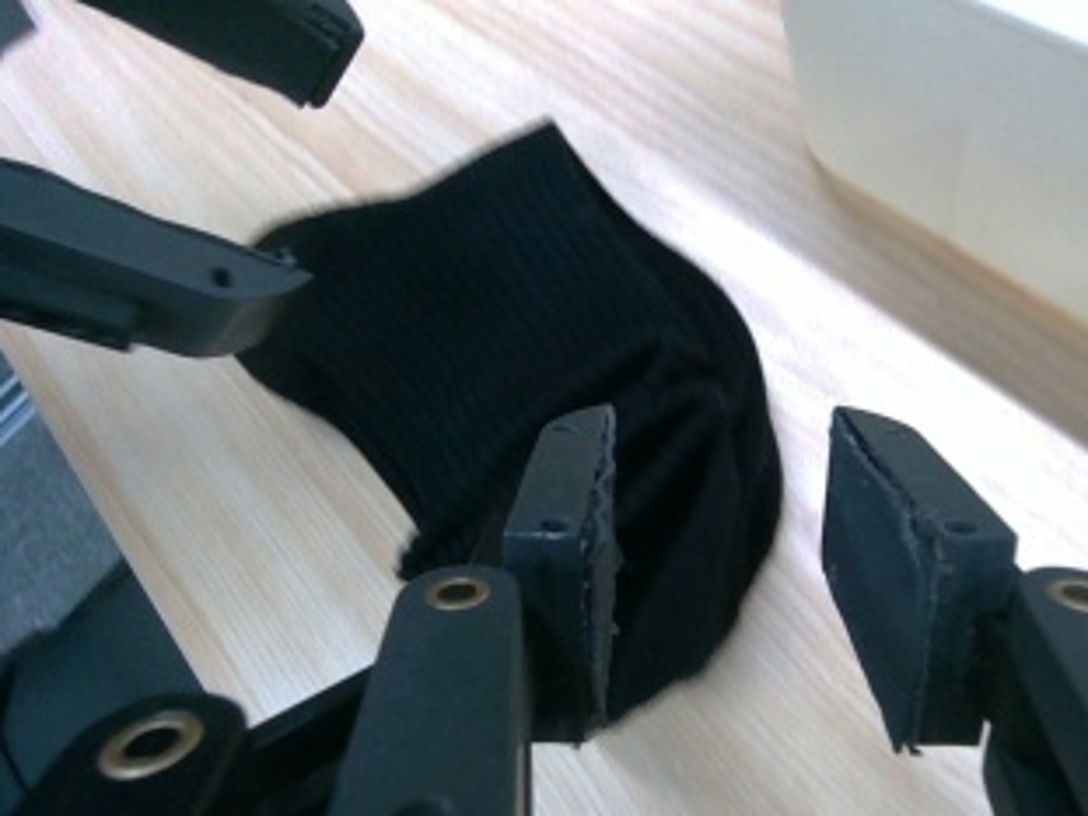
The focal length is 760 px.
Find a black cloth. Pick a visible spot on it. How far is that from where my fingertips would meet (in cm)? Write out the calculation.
Where the fingertips would meet: at (716, 464), depth ≈ 11.2 cm
Black cloth: at (505, 309), depth ≈ 19.2 cm
Forward = object depth - fingertip depth = 19.2 - 11.2 = 8.0 cm
Right of the fingertips ≈ -4.7 cm
Down from the fingertips ≈ -3.4 cm
Straight-line distance = sqrt(forward^2 + right^2 + down^2) = sqrt(8.0^2 + (-4.7)^2 + (-3.4)^2) = 9.9 cm
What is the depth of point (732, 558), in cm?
16.0
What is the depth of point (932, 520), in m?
0.07
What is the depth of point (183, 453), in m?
0.21
